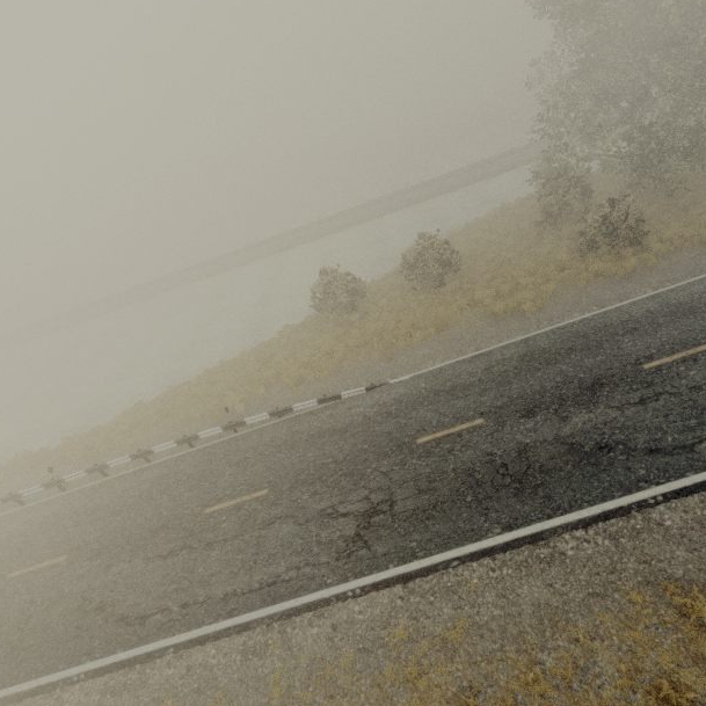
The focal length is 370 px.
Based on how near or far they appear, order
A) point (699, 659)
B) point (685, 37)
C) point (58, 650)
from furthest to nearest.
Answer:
point (685, 37) → point (58, 650) → point (699, 659)

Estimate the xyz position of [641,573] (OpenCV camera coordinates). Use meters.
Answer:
(5.96, 4.54, 7.52)

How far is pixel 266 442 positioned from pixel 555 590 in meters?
10.3

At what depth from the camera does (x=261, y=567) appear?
1011 cm

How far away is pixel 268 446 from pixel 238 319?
1640cm

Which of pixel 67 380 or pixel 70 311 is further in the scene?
pixel 70 311

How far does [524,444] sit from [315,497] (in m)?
6.39

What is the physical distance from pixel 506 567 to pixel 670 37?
25.6m

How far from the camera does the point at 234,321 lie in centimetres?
2811

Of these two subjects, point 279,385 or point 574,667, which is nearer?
point 574,667

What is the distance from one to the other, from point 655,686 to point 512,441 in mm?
5562

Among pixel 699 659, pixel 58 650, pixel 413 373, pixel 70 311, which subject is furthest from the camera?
pixel 70 311

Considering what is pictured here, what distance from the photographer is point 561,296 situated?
1646 centimetres

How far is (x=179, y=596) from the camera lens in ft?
33.5

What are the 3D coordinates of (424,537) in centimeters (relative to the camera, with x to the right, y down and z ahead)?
(184, 470, 938)

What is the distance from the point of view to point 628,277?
1600 centimetres

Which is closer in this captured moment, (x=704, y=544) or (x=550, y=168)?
(x=704, y=544)

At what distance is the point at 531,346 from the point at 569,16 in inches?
664

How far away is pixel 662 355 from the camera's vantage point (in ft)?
38.0

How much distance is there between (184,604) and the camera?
392 inches

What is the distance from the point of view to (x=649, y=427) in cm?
981

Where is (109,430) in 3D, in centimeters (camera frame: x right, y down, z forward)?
(-1248, 398, 1912)
